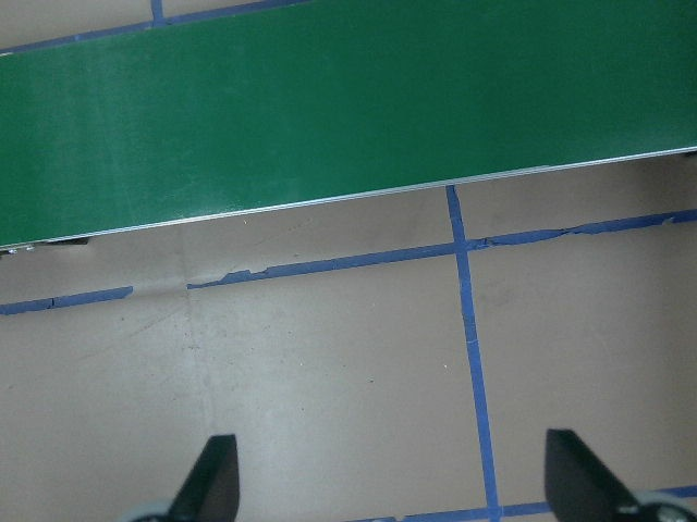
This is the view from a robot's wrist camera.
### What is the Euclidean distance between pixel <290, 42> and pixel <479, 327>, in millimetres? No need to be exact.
285

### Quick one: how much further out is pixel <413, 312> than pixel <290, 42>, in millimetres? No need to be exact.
70

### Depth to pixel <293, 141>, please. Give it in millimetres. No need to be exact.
382

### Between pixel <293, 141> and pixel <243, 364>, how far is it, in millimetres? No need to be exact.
211

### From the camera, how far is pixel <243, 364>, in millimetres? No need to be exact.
463

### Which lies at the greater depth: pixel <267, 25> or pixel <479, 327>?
pixel <479, 327>

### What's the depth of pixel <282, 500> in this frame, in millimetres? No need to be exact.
463

